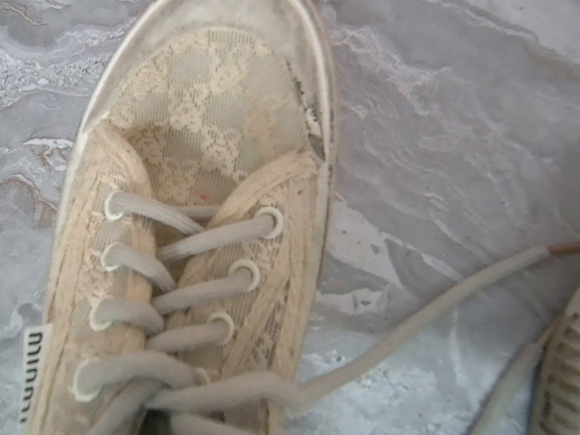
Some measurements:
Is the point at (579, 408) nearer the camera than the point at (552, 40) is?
Yep

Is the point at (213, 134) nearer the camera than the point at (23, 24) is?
Yep

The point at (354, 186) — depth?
16.7 centimeters

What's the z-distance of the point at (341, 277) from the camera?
16.2 centimeters

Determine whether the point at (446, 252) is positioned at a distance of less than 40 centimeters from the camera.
Yep

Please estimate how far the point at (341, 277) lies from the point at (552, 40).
12.3 centimeters

